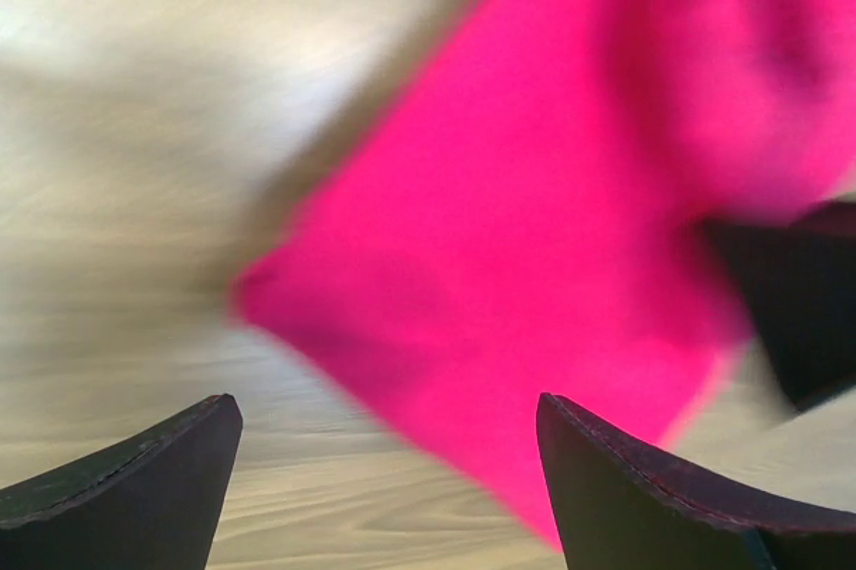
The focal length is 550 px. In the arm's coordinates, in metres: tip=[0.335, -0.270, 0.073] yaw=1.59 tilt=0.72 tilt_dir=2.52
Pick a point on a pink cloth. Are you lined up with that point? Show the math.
Pink cloth: pixel (499, 254)
Going straight down, the gripper lands at: (323, 349)
Offset right in the picture ~ 0.070 m
Offset up in the picture ~ 0.029 m
Picture right, in the arm's axes = (cos(yaw), sin(yaw)) = (cos(1.59), sin(1.59)) = (-0.019, 1.000)
Picture up, in the arm's axes = (-sin(yaw), cos(yaw)) = (-1.000, -0.019)
Move = offset right * picture right + offset up * picture up = 0.070 * (-0.019, 1.000) + 0.029 * (-1.000, -0.019) = (-0.030, 0.069) m
Target = tip + move = (0.335, -0.270) + (-0.030, 0.069) = (0.305, -0.201) m
Distance to move = sqrt((-0.030)**2 + 0.069**2) = 0.075 m
Lined up (within 0.02 m)? 0.075 >= 0.02, so no
